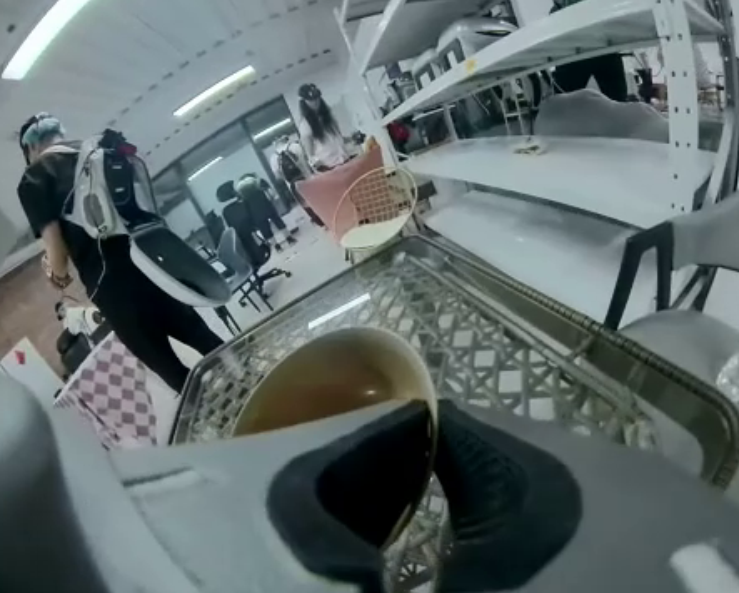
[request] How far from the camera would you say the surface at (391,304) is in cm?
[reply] 40.5
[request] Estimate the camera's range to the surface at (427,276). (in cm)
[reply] 41.3
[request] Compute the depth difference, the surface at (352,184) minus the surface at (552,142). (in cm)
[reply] 73.1
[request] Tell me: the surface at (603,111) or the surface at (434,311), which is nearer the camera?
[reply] surface at (434,311)
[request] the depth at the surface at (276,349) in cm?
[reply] 46.0
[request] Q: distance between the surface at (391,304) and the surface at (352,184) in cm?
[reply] 136.0
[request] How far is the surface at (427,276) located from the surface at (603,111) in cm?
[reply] 114.8
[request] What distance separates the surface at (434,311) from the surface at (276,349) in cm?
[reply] 29.6
